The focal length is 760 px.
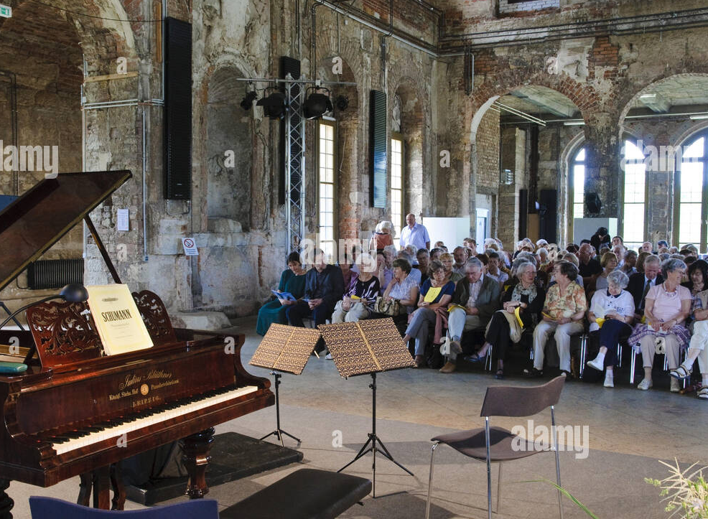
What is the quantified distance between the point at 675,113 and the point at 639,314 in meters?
16.8

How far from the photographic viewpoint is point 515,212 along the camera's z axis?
22.9 meters

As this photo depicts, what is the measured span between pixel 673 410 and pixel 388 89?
10.5m

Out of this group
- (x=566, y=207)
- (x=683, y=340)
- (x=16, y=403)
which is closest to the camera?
(x=16, y=403)

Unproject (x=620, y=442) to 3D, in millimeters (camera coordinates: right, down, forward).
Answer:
(1845, 1271, 5275)

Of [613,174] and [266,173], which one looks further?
[613,174]

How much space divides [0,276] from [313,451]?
2.64 metres

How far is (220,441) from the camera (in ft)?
16.9

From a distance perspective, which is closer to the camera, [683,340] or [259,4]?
[683,340]

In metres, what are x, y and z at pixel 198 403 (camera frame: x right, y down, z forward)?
(-0.70, 0.65, 3.37)

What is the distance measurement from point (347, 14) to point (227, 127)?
364 centimetres

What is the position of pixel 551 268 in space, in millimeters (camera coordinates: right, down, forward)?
(2382, 116, 9257)

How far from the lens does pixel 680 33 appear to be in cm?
1488

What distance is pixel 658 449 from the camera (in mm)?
5122

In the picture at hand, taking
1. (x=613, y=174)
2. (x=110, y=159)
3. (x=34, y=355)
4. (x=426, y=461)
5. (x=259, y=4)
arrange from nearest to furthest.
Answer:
(x=34, y=355)
(x=426, y=461)
(x=110, y=159)
(x=259, y=4)
(x=613, y=174)

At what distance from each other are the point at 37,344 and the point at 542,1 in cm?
1514

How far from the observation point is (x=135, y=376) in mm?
3150

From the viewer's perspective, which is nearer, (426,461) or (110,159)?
(426,461)

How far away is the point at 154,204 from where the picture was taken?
30.8 ft

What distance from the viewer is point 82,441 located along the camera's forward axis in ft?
9.02

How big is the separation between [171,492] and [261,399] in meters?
0.96

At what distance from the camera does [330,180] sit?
14510mm

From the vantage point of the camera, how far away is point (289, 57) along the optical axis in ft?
39.2
